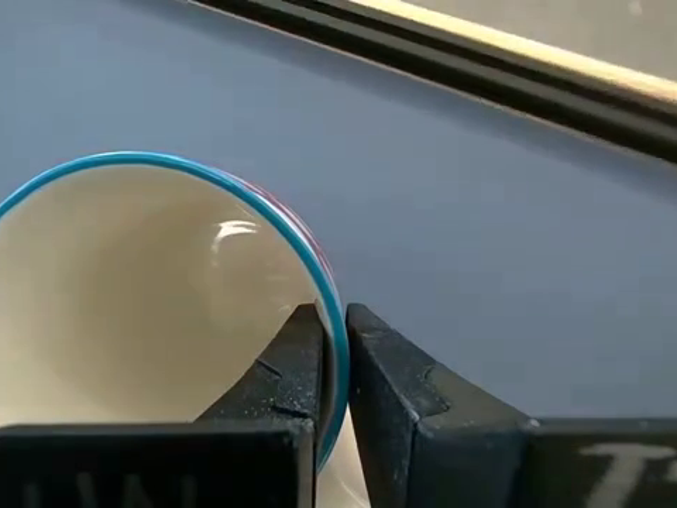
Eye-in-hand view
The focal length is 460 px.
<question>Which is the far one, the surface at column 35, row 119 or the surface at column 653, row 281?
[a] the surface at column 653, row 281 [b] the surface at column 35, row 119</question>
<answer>[b] the surface at column 35, row 119</answer>
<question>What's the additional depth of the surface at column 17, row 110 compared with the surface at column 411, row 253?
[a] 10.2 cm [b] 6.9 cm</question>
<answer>[b] 6.9 cm</answer>
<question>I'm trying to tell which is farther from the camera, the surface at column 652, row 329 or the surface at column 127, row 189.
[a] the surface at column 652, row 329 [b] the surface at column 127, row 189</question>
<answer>[a] the surface at column 652, row 329</answer>
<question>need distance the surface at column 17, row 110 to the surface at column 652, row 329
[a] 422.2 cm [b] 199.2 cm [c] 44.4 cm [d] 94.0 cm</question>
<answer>[c] 44.4 cm</answer>
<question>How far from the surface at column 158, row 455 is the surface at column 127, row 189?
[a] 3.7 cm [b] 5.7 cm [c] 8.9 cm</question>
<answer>[c] 8.9 cm</answer>
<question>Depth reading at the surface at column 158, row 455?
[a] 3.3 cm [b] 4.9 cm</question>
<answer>[a] 3.3 cm</answer>
